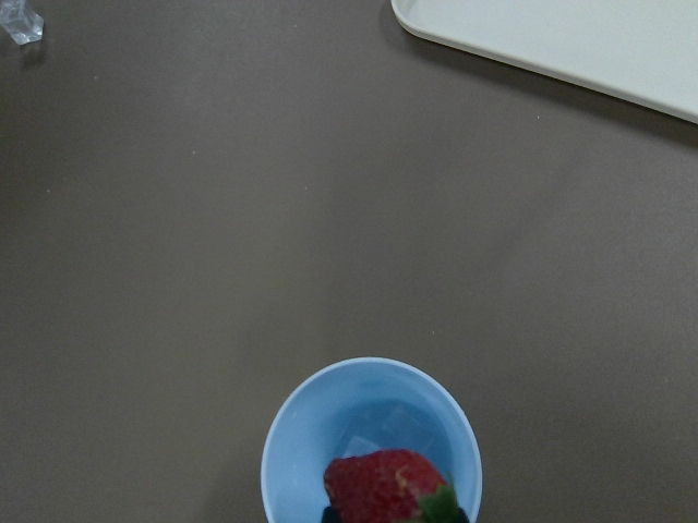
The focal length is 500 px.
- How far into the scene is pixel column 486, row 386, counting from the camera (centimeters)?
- 25.6cm or so.
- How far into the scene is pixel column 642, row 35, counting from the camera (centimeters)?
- 30.6cm or so.
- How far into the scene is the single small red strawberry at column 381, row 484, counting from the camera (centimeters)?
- 12.9cm or so.
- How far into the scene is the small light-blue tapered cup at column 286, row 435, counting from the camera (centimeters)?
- 19.4cm or so.
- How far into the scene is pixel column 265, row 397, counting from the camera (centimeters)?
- 27.3cm or so.
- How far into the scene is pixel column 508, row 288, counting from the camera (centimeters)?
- 27.1cm or so.
